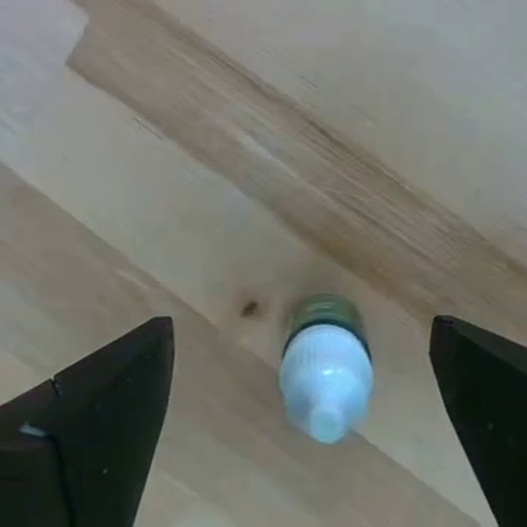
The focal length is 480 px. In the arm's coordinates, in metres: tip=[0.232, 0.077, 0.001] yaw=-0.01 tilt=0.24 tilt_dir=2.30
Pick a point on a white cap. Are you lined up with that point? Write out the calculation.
White cap: pixel (327, 365)
Spot straight below the gripper: (314, 345)
Error right in the picture ≈ 0.004 m
Error up in the picture ≈ 0.005 m (as if seen from straight overhead; perspective puts the point's pixel below the landing spot)
Picture right, in the arm's axes = (cos(yaw), sin(yaw)) = (cos(-0.01), sin(-0.01)) = (1.000, -0.010)
Picture up, in the arm's axes = (-sin(yaw), cos(yaw)) = (0.010, 1.000)
Move = error right × picture right + error up × picture up = 0.004 × (1.000, -0.010) + 0.005 × (0.010, 1.000) = (0.004, 0.005) m
Goal = tip + move = (0.232, 0.077) + (0.004, 0.005) = (0.236, 0.082) m
Length of the move = √(0.004² + 0.005²) = 0.006 m
Lined up (within 0.02 m)? 0.006 < 0.02, so yes
